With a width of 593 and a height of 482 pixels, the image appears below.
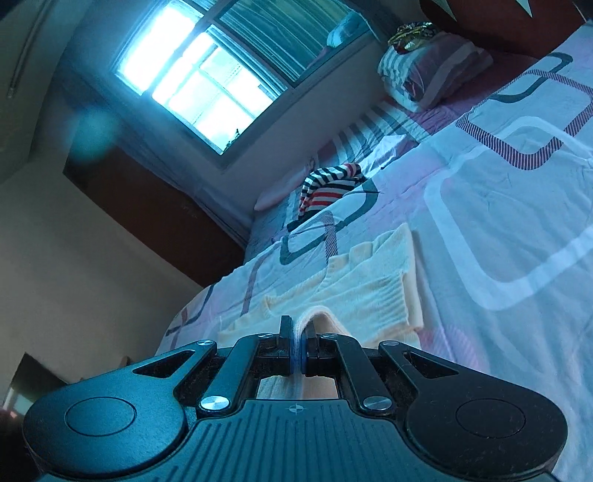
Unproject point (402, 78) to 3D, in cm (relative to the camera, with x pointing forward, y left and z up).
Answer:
(113.2, -54.2, 91.2)

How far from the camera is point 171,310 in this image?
8.588 ft

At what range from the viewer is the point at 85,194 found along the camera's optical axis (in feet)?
7.49

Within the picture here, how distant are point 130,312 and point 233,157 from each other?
1723 millimetres

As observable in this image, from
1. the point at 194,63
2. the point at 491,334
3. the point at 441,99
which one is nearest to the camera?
the point at 491,334

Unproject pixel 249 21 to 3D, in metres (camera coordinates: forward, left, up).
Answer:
(2.325, 0.551, 2.734)

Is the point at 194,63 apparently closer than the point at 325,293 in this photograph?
No

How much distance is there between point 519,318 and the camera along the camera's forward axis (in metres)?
0.18

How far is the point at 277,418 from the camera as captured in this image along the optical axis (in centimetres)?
5.1

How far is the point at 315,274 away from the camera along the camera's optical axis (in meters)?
0.47

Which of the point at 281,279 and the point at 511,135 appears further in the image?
the point at 281,279

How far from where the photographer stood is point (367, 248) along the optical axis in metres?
0.41

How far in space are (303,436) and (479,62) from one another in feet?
4.91

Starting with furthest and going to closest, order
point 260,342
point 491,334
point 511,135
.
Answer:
point 511,135 > point 491,334 > point 260,342

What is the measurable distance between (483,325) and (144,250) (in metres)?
3.05

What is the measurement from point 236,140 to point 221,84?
520 mm

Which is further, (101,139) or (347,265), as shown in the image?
(101,139)

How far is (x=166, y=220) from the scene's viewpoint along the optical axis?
2.42m

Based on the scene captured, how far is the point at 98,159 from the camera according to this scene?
6.553 feet

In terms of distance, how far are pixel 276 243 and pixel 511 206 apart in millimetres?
527

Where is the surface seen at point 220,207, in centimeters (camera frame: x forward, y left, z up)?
(217.7, 62.4, 40.0)

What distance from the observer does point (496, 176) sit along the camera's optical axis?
0.29 metres

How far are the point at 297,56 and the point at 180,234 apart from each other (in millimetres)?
2408
